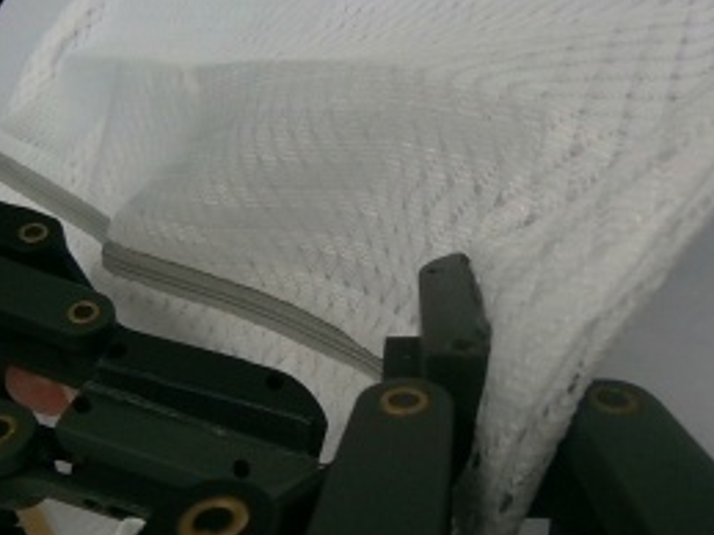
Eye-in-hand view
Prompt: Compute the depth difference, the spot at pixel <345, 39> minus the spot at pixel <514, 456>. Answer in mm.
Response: 127mm

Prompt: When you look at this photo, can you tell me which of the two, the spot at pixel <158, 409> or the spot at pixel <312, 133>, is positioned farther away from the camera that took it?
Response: the spot at pixel <312, 133>

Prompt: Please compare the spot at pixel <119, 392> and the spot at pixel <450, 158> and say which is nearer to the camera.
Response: the spot at pixel <119, 392>

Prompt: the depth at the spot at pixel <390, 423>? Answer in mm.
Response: 66mm

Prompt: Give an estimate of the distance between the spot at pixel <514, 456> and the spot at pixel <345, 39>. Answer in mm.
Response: 163mm

